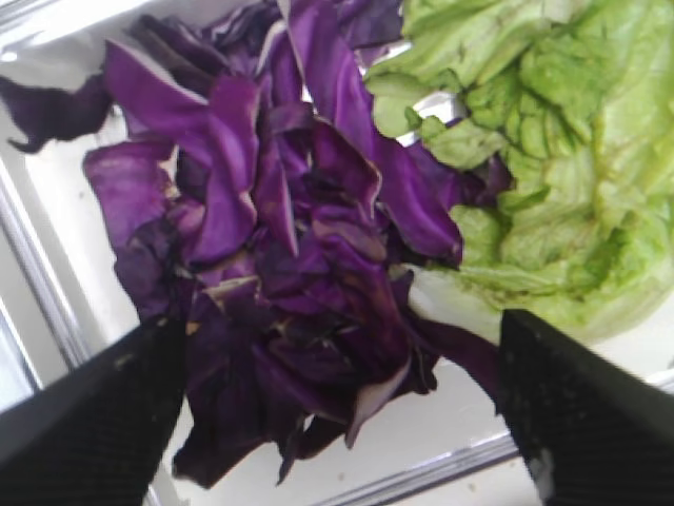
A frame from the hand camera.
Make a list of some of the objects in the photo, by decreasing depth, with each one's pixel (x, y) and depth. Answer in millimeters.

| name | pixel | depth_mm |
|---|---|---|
| clear plastic container | [50, 213] | 165 |
| green lettuce | [576, 99] | 128 |

